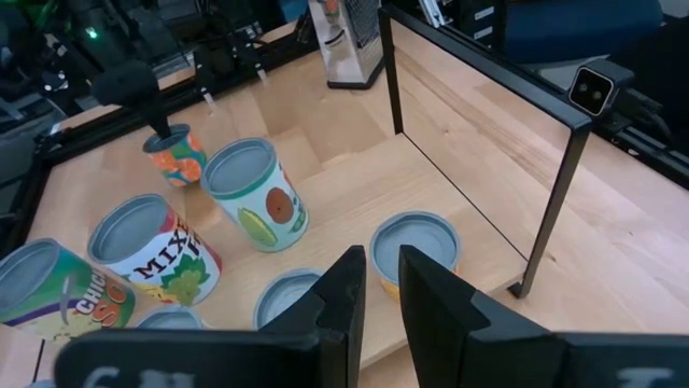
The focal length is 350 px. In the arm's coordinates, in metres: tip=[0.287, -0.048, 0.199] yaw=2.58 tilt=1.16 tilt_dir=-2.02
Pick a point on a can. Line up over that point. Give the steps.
Can: at (144, 244)
Where the gripper would land: below the picture
Offset right in the picture: about -0.179 m
Offset up in the picture: about 0.091 m
Picture right, in the arm's axes = (cos(yaw), sin(yaw)) = (cos(2.58), sin(2.58)) = (-0.846, 0.533)
Picture up, in the arm's axes = (-sin(yaw), cos(yaw)) = (-0.533, -0.846)
Move = offset right * picture right + offset up * picture up = -0.179 * (-0.846, 0.533) + 0.091 * (-0.533, -0.846) = (0.103, -0.172) m
Target = tip + move = (0.287, -0.048) + (0.103, -0.172) = (0.390, -0.220) m
Distance to move = sqrt(0.103^2 + (-0.172)^2) = 0.200 m
Lined up before moving (within 0.02 m)? 0.200 >= 0.02, so no
